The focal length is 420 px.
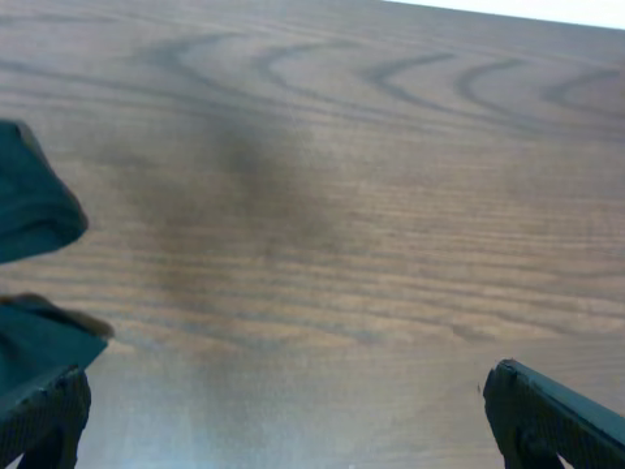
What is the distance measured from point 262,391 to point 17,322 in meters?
0.166

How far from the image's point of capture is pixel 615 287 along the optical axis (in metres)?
0.393

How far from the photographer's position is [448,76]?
43.4 centimetres

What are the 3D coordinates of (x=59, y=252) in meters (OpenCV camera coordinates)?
(-0.183, 0.013, 0.295)

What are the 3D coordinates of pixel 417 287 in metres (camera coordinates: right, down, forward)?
(0.085, 0.043, 0.350)

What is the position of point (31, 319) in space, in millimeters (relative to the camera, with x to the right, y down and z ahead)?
(-181, 55, 261)

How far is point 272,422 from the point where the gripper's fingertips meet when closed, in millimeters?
220

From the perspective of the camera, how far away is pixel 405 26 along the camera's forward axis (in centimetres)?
44.4

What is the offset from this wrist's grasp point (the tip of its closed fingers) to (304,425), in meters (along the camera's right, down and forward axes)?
(0.000, 0.100, 0.200)

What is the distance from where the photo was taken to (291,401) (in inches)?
11.75

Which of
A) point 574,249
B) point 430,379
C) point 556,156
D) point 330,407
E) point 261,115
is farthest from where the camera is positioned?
point 556,156

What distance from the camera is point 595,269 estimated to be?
0.396 metres

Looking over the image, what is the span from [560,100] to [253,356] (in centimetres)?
41.0

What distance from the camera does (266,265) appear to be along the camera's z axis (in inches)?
12.88

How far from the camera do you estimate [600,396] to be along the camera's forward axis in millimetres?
355

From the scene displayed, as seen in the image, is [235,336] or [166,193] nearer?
[235,336]

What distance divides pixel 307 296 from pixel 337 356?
0.163 feet

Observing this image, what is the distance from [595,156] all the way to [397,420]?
0.337 m

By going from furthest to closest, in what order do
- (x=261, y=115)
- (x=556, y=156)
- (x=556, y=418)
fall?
(x=556, y=156) > (x=261, y=115) > (x=556, y=418)

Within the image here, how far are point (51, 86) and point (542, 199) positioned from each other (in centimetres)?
44.7

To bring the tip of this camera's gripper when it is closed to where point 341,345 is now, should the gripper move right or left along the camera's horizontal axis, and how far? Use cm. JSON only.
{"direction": "right", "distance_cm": 2.8}

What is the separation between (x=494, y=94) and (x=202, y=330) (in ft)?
1.200

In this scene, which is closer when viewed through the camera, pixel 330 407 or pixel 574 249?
pixel 330 407

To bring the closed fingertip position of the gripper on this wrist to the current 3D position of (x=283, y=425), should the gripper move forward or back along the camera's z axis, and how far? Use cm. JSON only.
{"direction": "forward", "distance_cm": 19.7}

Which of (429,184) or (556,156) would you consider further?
(556,156)

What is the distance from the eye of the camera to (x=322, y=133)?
14.90 inches

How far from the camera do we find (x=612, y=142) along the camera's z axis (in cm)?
45.4
